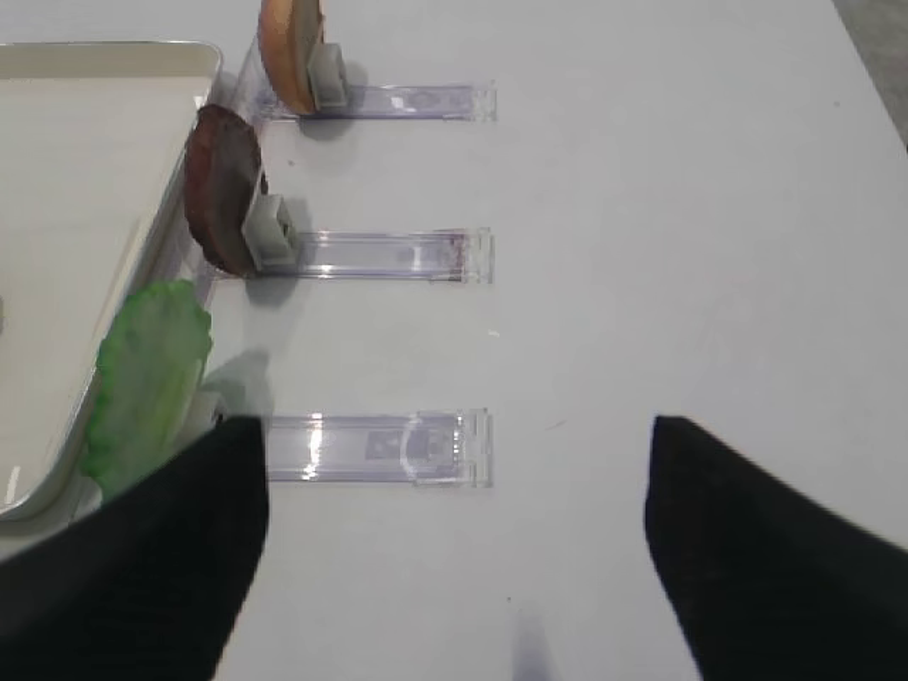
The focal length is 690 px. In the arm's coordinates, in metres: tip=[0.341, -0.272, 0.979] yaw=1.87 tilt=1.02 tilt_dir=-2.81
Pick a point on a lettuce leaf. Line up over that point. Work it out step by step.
Lettuce leaf: pixel (146, 376)
Where the gripper would land: (478, 676)
Gap right in the picture ≈ -0.131 m
Gap up in the picture ≈ 0.097 m
Picture right, in the arm's axes = (cos(yaw), sin(yaw)) = (cos(1.87), sin(1.87)) = (-0.295, 0.956)
Picture up, in the arm's axes = (-sin(yaw), cos(yaw)) = (-0.956, -0.295)
Move = gap right × picture right + gap up × picture up = -0.131 × (-0.295, 0.956) + 0.097 × (-0.956, -0.295) = (-0.054, -0.154) m
New position = tip + move = (0.341, -0.272) + (-0.054, -0.154) = (0.287, -0.426) m
Length of the move = √((-0.054)² + (-0.154)²) = 0.163 m
Lined up to begin with (within 0.02 m)? 0.163 ≥ 0.02, so no
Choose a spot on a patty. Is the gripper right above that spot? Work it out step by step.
Patty: pixel (223, 187)
Where the gripper would land: (478, 676)
Gap right in the picture ≈ -0.125 m
Gap up in the picture ≈ 0.213 m
Picture right, in the arm's axes = (cos(yaw), sin(yaw)) = (cos(1.87), sin(1.87)) = (-0.295, 0.956)
Picture up, in the arm's axes = (-sin(yaw), cos(yaw)) = (-0.956, -0.295)
Move = gap right × picture right + gap up × picture up = -0.125 × (-0.295, 0.956) + 0.213 × (-0.956, -0.295) = (-0.167, -0.182) m
New position = tip + move = (0.341, -0.272) + (-0.167, -0.182) = (0.174, -0.454) m
Length of the move = √((-0.167)² + (-0.182)²) = 0.247 m
Lined up (within 0.02 m)? 0.247 ≥ 0.02, so no
